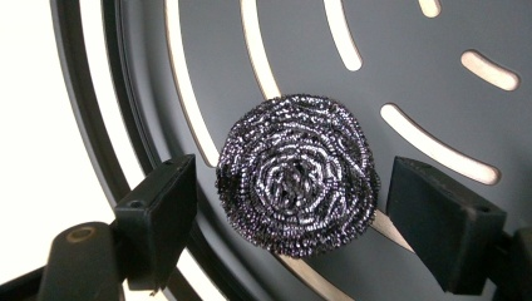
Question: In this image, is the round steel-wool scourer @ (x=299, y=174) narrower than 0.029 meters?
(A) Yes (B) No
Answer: B

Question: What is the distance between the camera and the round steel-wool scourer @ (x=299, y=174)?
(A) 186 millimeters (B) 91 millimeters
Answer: B

